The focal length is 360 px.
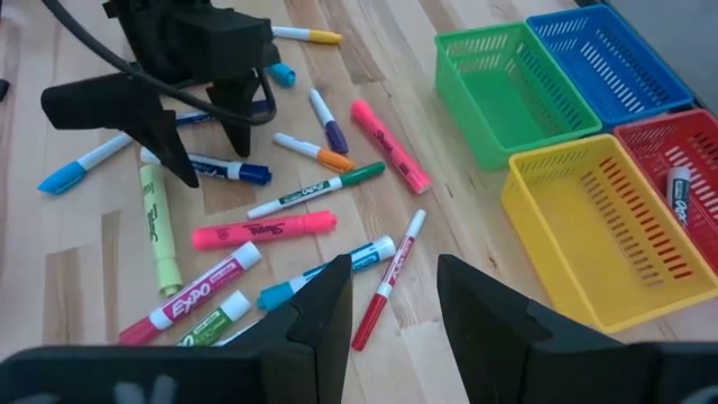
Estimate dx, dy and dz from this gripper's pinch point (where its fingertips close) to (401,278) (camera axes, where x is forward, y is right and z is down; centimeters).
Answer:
(20.8, 2.6, 4.7)

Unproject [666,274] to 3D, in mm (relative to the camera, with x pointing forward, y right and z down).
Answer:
(306, 261, 60)

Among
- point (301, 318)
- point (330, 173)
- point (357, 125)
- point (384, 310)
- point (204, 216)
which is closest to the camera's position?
point (301, 318)

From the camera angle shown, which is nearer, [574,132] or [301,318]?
[301,318]

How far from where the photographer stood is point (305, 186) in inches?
13.77

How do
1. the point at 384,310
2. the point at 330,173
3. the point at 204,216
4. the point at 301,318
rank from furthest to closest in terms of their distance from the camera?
the point at 330,173 → the point at 204,216 → the point at 384,310 → the point at 301,318

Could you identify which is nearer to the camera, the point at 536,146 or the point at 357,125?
the point at 536,146

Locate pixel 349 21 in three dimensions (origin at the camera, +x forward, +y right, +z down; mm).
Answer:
(458, -12, -229)

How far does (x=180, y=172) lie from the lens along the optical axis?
0.300 meters

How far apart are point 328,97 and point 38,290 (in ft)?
1.022

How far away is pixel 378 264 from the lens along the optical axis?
322 mm

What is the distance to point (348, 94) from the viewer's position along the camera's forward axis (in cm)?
40.5

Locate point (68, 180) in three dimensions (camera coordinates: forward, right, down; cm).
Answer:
(32.5, -26.1, -2.1)

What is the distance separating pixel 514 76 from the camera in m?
0.422

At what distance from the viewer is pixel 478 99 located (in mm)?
413

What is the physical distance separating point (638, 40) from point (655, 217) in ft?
0.711

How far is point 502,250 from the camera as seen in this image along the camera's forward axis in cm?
33.7

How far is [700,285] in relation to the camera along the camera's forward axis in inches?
11.08

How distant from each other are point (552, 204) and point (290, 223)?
25.5 cm

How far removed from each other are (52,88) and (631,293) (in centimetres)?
47.6

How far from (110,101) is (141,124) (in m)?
0.024

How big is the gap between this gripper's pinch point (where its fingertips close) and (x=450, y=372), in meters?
0.221

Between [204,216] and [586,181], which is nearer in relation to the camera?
[204,216]

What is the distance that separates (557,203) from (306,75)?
0.299 m

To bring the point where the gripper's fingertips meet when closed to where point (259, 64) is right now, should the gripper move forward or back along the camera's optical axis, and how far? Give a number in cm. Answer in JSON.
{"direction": "forward", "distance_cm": 15.7}

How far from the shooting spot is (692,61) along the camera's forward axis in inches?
19.44

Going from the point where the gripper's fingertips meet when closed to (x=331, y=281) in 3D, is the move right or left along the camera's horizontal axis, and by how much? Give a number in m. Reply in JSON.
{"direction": "left", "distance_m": 0.017}
